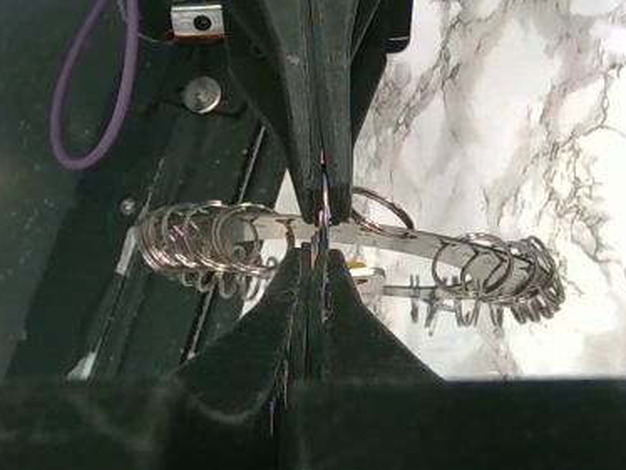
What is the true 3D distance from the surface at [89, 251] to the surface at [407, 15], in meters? ~0.357 meters
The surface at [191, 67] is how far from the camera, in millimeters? ~508 millimeters
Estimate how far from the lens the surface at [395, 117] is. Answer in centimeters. ~47.4 centimeters
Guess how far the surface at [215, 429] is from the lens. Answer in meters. ~0.044 meters
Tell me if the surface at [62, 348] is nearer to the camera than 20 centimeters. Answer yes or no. No
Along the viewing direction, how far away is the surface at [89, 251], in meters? ~0.495 meters
